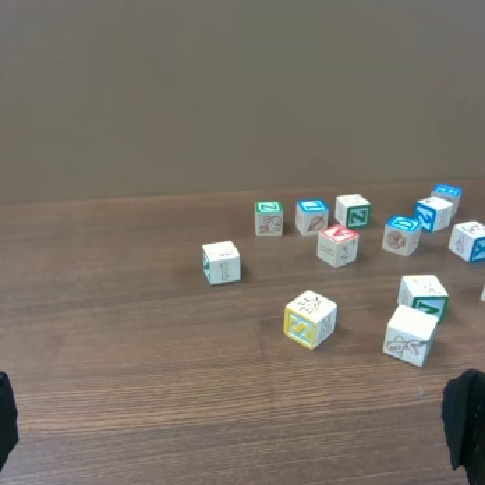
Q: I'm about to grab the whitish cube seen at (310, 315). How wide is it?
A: 1.7 inches
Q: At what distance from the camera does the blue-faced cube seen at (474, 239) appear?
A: 17.6 inches
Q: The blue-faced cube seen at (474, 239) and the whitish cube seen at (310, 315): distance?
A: 8.4 inches
